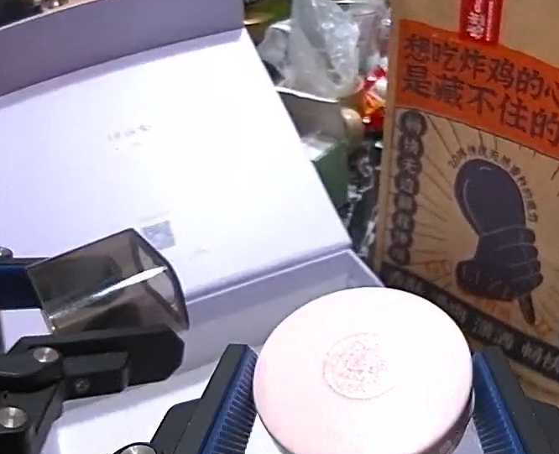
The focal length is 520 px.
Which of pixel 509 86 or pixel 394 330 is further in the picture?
pixel 509 86

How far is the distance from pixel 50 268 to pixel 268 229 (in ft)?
0.56

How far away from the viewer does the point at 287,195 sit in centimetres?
32.9

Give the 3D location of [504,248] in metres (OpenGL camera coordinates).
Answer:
(0.111, -0.011, -0.240)

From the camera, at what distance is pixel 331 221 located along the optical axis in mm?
322

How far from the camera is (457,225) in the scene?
257mm

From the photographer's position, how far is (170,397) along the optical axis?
0.999ft

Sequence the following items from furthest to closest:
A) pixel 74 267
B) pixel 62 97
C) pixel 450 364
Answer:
pixel 62 97 → pixel 74 267 → pixel 450 364

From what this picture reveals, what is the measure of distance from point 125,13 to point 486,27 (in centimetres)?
28.4

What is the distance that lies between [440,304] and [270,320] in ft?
0.34

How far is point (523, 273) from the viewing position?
0.23 metres

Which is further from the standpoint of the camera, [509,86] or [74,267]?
[509,86]

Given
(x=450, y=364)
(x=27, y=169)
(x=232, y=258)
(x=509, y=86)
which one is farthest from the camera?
(x=27, y=169)

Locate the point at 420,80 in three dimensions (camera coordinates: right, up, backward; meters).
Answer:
(0.066, 0.071, -0.235)

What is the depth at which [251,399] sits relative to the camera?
116 mm

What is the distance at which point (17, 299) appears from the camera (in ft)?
0.55

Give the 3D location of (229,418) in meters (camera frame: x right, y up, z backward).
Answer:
(-0.011, -0.037, -0.097)

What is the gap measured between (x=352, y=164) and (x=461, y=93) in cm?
28.0

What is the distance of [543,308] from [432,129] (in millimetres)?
107

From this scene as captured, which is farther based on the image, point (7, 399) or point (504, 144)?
point (504, 144)

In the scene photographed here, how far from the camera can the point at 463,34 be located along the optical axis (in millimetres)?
205

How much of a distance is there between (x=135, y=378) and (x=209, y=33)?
0.33m

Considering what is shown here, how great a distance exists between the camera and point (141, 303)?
0.511 feet
